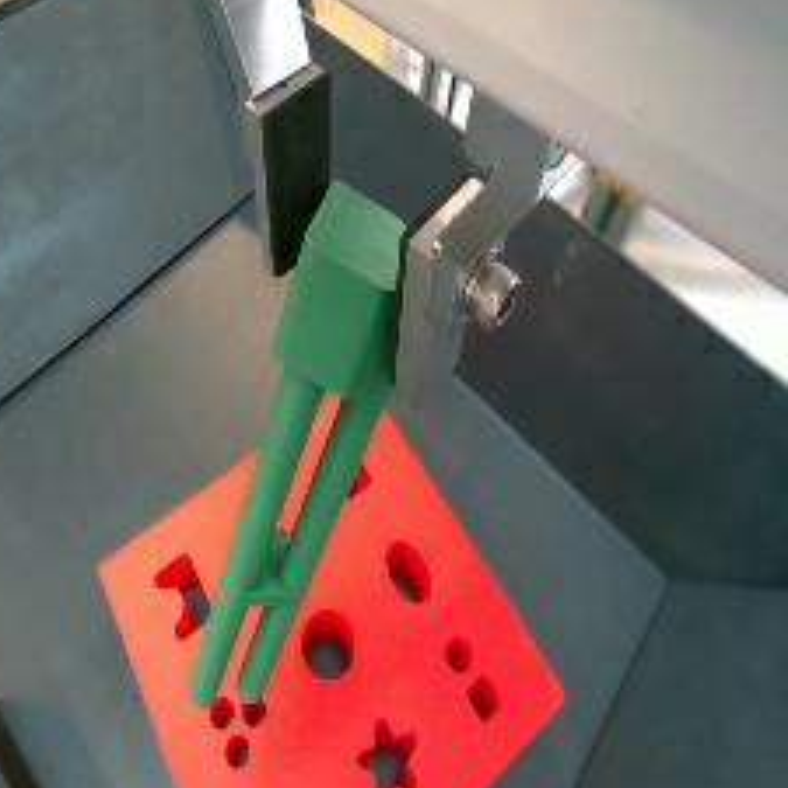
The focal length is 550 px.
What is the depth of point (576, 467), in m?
0.466
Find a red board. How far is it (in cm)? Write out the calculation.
Pixel: (443, 677)
Edge pixels: (168, 761), (482, 563)
Span in the image = sqrt((482 - 168)^2 + (761 - 563)^2) = 371 px
Real span ≈ 23.0 cm
Depth = focal length * real span / span in the image = 550 * 23.0 / 371 = 34.1 cm
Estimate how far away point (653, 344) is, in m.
0.391
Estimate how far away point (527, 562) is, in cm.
44.6
